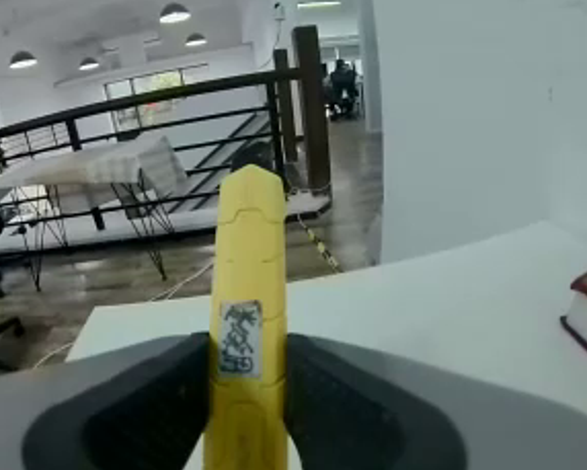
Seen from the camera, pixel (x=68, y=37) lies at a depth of 3.68 meters.
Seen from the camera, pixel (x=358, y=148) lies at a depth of 3.97 meters.
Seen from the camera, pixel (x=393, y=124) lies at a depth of 0.80 meters.
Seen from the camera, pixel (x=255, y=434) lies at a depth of 0.10 meters.
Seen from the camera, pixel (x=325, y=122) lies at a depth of 2.00 meters.
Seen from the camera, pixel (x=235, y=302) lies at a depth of 0.11 meters.
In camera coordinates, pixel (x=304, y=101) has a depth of 1.92 meters.
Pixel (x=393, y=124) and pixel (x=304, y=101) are 1.28 meters apart.
